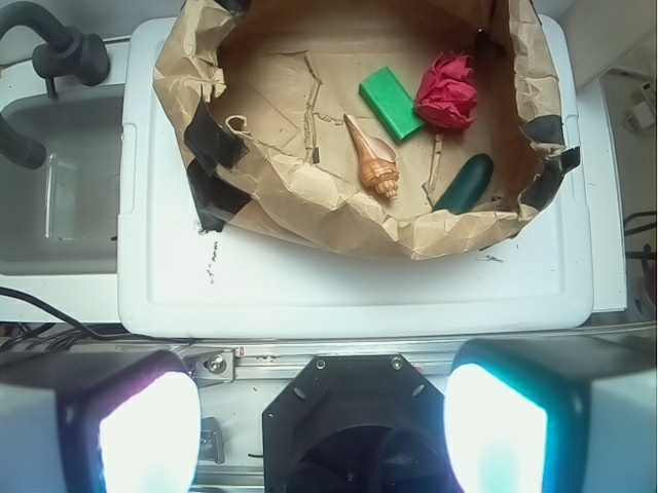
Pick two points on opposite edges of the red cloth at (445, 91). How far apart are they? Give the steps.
Actual size ≈ 4.3 cm
Edge pixels: (418, 91), (475, 91)
Apparent size = 475 − 418 = 57 px
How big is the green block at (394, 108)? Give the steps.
Actual size ≈ 6.2 cm
Edge pixels: (371, 76), (413, 133)
Apparent size = √((413 − 371)² + (133 − 76)²) = 71 px
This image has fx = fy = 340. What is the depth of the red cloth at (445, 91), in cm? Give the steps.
Distance from the camera = focal length × actual size ÷ apparent size = 340 × 4.3 ÷ 57 = 25.6 cm
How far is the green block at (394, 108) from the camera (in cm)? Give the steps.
Distance from the camera = focal length × actual size ÷ apparent size = 340 × 6.2 ÷ 71 = 29.7 cm
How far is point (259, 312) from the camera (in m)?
0.277
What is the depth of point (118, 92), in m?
0.308
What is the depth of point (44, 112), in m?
0.310
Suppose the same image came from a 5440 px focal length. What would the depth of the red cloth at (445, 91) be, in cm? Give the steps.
Distance from the camera = focal length × actual size ÷ apparent size = 5440 × 4.3 ÷ 57 = 410.4 cm
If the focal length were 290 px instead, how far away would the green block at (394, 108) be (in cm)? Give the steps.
Distance from the camera = focal length × actual size ÷ apparent size = 290 × 6.2 ÷ 71 = 25.3 cm
